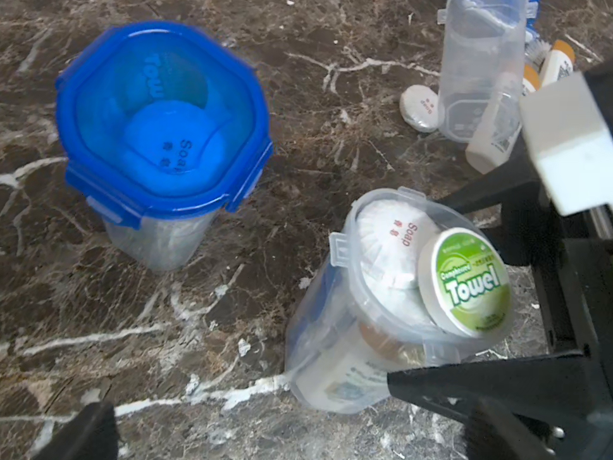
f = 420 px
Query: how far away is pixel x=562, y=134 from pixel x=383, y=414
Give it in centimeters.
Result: Roughly 25.1 cm.
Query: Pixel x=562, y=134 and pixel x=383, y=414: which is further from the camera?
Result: It's pixel x=383, y=414.
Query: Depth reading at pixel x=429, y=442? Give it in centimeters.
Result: Around 33.1 cm.
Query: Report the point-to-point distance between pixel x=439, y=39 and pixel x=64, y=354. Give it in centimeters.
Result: About 43.7 cm, straight-line.
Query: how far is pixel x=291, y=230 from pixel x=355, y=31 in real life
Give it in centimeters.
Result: Estimated: 21.1 cm.
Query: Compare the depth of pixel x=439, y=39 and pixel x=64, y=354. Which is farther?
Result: Pixel x=439, y=39, it's more distant.
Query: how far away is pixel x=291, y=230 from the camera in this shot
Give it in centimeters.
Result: 33.6 cm or so.
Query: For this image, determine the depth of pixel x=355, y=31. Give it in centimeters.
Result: It's roughly 41.3 cm from the lens.
